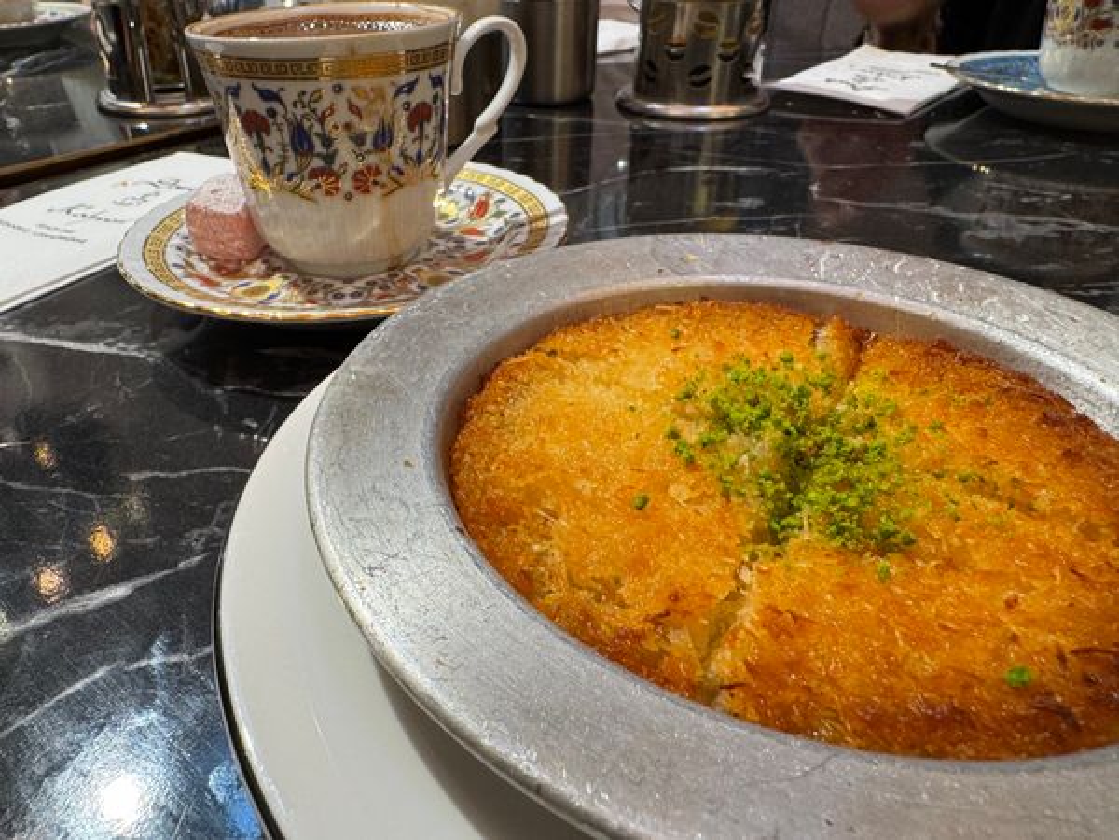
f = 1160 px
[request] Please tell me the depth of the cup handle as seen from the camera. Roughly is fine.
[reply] Approx. 306 mm.
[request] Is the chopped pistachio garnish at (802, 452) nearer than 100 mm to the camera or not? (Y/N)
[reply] N.
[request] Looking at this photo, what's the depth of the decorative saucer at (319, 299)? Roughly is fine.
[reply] Approx. 267 mm.
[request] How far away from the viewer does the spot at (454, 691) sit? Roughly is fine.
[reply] Approx. 162 mm.
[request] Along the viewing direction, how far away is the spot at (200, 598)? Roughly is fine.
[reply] Approx. 205 mm.
